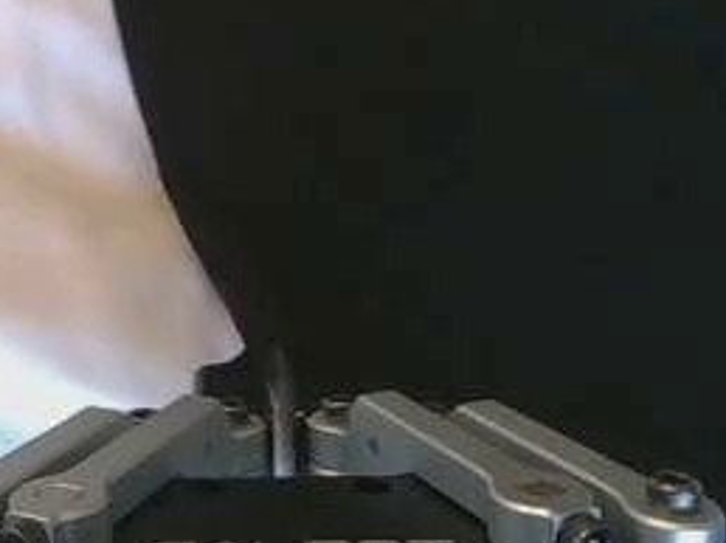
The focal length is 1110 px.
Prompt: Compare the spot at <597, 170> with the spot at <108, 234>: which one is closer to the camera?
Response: The spot at <108, 234>

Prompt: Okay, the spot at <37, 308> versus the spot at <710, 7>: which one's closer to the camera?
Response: The spot at <37, 308>

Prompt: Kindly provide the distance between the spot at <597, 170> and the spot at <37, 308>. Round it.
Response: 6 inches

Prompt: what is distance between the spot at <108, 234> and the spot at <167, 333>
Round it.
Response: 1 inch

